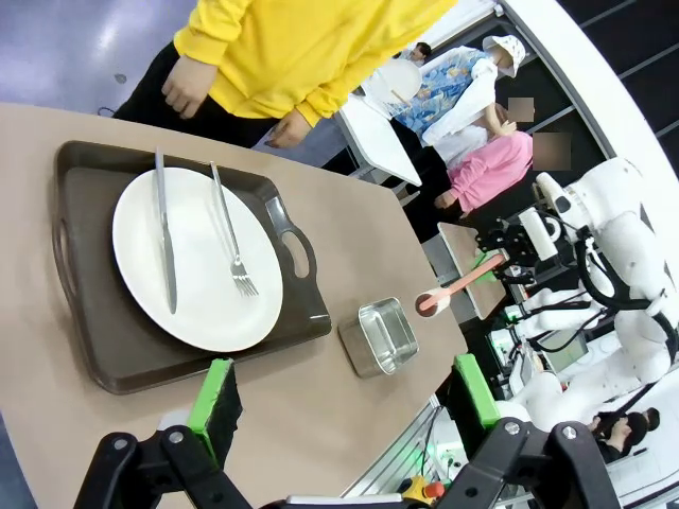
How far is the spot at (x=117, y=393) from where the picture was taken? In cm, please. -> 30.4 centimeters
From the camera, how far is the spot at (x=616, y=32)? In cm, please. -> 273.5 centimeters
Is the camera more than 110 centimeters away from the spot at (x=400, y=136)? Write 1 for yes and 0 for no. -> 1
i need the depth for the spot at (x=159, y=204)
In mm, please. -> 434 millimeters
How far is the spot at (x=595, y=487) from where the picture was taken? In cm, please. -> 6.6 centimeters
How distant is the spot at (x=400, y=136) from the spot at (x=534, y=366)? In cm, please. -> 184.0 centimeters
